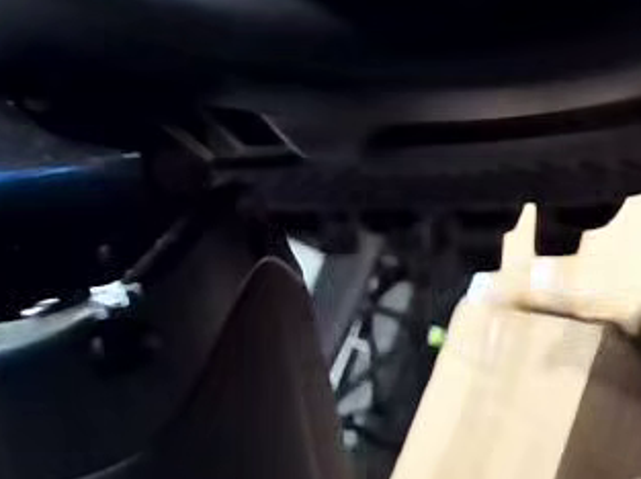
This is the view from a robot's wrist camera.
Tell me the distance between the camera and the spot at (267, 451). Answer: 6.4 centimeters
Give me the range from the camera to the spot at (261, 432). Answer: 6.3 centimeters
Is it the spot at (547, 156) or the spot at (635, 299) that's closer to the camera? Answer: The spot at (547, 156)
I'm trying to tell which is farther from the camera, the spot at (576, 412) or the spot at (297, 138). Answer: The spot at (576, 412)
Depth of the spot at (134, 285) from the viewer? Answer: 5.4 centimeters
Next, the distance between the spot at (261, 432) and the spot at (267, 451). Answer: 0.2 centimeters
how far away is the spot at (297, 138) from the spot at (576, 412) Answer: 20.1 centimeters
